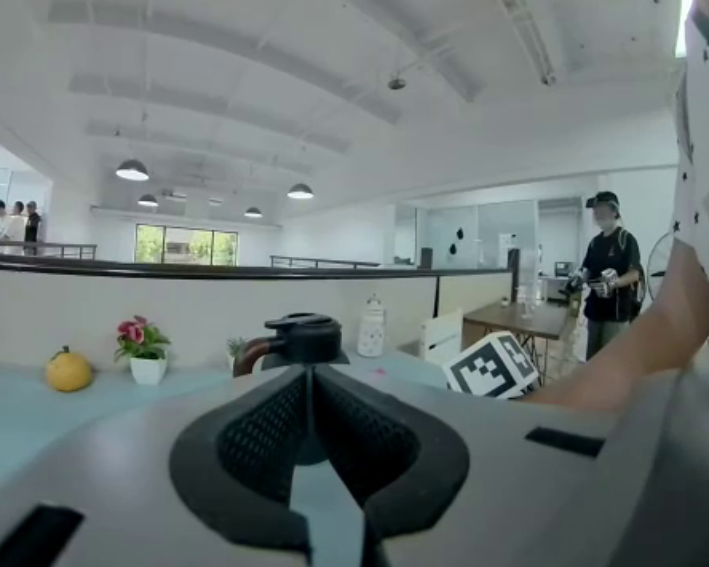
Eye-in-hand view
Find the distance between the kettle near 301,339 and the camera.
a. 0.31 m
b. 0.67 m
a. 0.31 m

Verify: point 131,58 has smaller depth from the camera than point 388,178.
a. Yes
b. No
a. Yes

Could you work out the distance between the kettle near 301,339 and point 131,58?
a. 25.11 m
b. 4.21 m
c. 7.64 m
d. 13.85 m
b. 4.21 m

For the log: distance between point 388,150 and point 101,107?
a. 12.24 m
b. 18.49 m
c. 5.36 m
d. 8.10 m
c. 5.36 m

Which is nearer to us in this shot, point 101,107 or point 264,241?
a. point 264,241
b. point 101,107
b. point 101,107

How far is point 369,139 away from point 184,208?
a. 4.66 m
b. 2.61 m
a. 4.66 m

